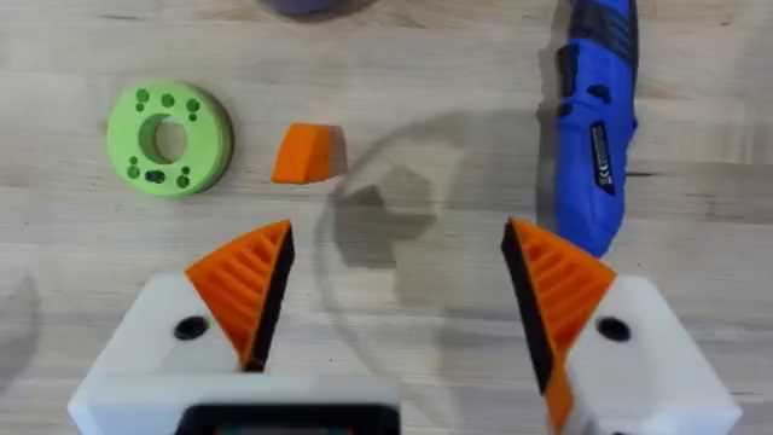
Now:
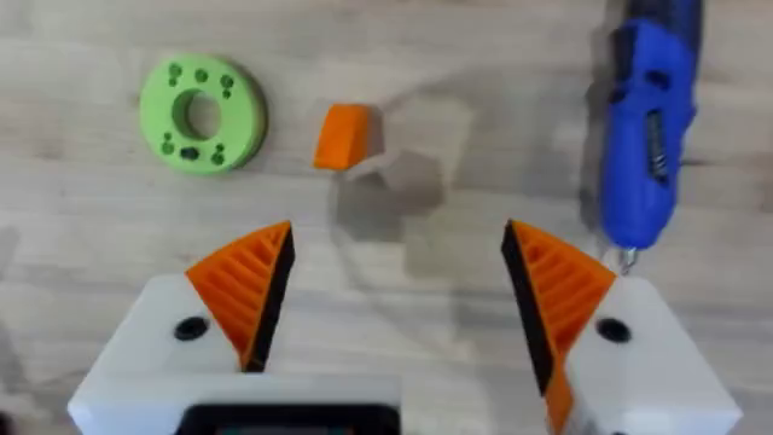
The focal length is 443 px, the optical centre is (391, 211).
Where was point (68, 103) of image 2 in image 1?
[35, 131]
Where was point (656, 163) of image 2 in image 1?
[602, 172]
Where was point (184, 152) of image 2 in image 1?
[149, 176]
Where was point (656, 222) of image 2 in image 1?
[608, 229]
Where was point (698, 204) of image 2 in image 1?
[650, 213]
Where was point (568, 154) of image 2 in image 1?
[524, 169]
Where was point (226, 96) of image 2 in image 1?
[192, 119]
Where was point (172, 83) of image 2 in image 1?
[139, 109]
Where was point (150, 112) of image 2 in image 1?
[116, 137]
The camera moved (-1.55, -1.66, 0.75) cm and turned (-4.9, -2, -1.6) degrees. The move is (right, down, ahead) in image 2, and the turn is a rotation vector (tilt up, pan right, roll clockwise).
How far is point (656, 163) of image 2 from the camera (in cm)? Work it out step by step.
Match in image 1: (602, 172)
Lens distortion: small
Without the rotation = (602, 172) rotated by (4.9, 2, 1.6) degrees = (625, 139)
Shift in x = 625 - 656 = -31 px
Pixels from centre = 625 - 391 = 234 px
Depth = (focal length * move right - pixels from centre * move ahead) / shift = (443 * (-1.55) - 234 * 0.75) / (-31) = (-686.65 - 175.5) / (-31) = -862.15 / (-31) = 27.8 cm
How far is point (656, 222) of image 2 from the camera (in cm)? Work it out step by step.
Match in image 1: (608, 229)
Lens distortion: small
Without the rotation = (608, 229) rotated by (4.9, 2, 1.6) degrees = (627, 197)
Shift in x = 627 - 656 = -29 px
Pixels from centre = 627 - 391 = 236 px
Depth = (focal length * move right - pixels from centre * move ahead) / shift = (443 * (-1.55) - 236 * 0.75) / (-29) = (-686.65 - 177) / (-29) = -863.65 / (-29) = 29.8 cm
